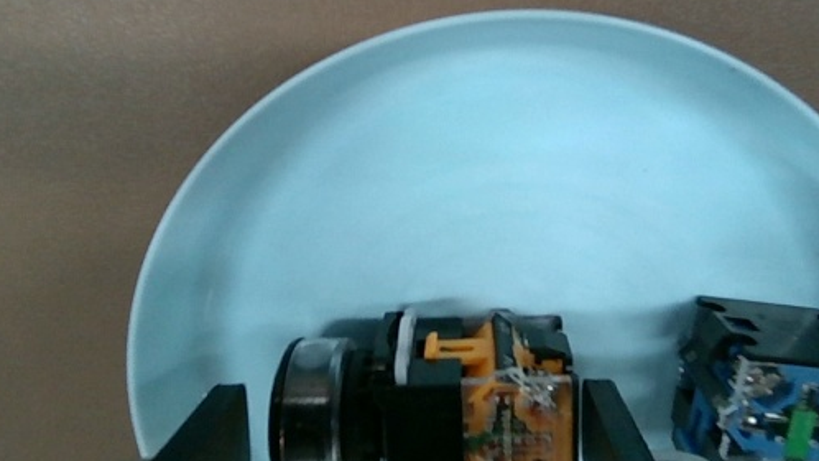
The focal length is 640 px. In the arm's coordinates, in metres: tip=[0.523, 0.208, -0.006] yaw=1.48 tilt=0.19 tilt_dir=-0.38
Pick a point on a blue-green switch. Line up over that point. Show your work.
Blue-green switch: pixel (790, 400)
Where the gripper would land: (417, 401)
Error right in the image ≈ 0.082 m
Error up in the image ≈ 0.019 m
Image right, in the arm's axes = (cos(yaw), sin(yaw)) = (cos(1.48), sin(1.48)) = (0.091, 0.996)
Image up, in the arm's axes = (-sin(yaw), cos(yaw)) = (-0.996, 0.091)
Move = error right × image right + error up × image up = 0.082 × (0.091, 0.996) + 0.019 × (-0.996, 0.091) = (-0.011, 0.083) m
Target = tip + move = (0.523, 0.208) + (-0.011, 0.083) = (0.512, 0.291) m
Length of the move = √((-0.011)² + 0.083²) = 0.084 m
Already lined up (within 0.02 m)? 0.084 ≥ 0.02, so no
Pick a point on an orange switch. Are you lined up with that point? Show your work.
Orange switch: pixel (476, 423)
Where the gripper would land: (417, 401)
Error right in the image ≈ 0.017 m
Error up in the image ≈ 0.015 m (measured parallel to the ground, though from here the point appears below the landing spot)
Image right, in the arm's axes = (cos(yaw), sin(yaw)) = (cos(1.48), sin(1.48)) = (0.091, 0.996)
Image up, in the arm's axes = (-sin(yaw), cos(yaw)) = (-0.996, 0.091)
Move = error right × image right + error up × image up = 0.017 × (0.091, 0.996) + 0.015 × (-0.996, 0.091) = (-0.013, 0.018) m
Target = tip + move = (0.523, 0.208) + (-0.013, 0.018) = (0.510, 0.226) m
Length of the move = √((-0.013)² + 0.018²) = 0.022 m
Lined up (within 0.02 m)? 0.022 ≥ 0.02, so no
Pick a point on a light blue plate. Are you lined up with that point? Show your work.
Light blue plate: pixel (504, 155)
Where the gripper would land: (417, 401)
Error right in the image ≈ 0.023 m
Error up in the image ≈ 0.065 m
Image right, in the arm's axes = (cos(yaw), sin(yaw)) = (cos(1.48), sin(1.48)) = (0.091, 0.996)
Image up, in the arm's axes = (-sin(yaw), cos(yaw)) = (-0.996, 0.091)
Move = error right × image right + error up × image up = 0.023 × (0.091, 0.996) + 0.065 × (-0.996, 0.091) = (-0.063, 0.029) m
Target = tip + move = (0.523, 0.208) + (-0.063, 0.029) = (0.460, 0.237) m
Length of the move = √((-0.063)² + 0.029²) = 0.069 m
Lined up (within 0.02 m)? 0.069 ≥ 0.02, so no
